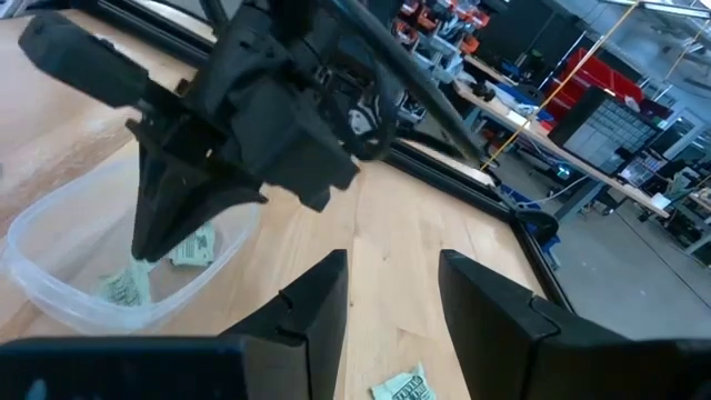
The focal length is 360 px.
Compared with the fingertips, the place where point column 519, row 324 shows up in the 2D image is lower.
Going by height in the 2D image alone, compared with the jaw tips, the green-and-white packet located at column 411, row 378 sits lower.
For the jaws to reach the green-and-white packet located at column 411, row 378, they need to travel 0.031 m right, 0.169 m down and 0.117 m forward.
